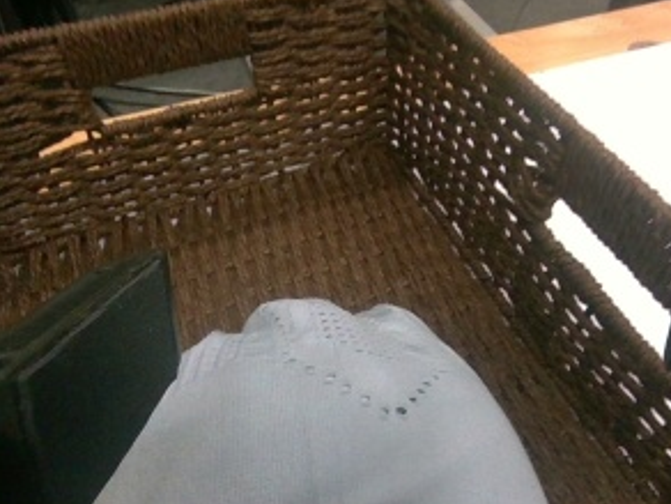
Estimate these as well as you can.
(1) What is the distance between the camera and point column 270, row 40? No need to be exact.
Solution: Approx. 0.26 m
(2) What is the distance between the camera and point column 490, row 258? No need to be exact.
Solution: Approx. 0.26 m
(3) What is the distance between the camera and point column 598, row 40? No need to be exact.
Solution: Approx. 0.48 m
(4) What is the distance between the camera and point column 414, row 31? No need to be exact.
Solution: Approx. 0.26 m
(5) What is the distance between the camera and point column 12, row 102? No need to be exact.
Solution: Approx. 0.24 m
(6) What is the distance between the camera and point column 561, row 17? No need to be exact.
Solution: Approx. 1.75 m
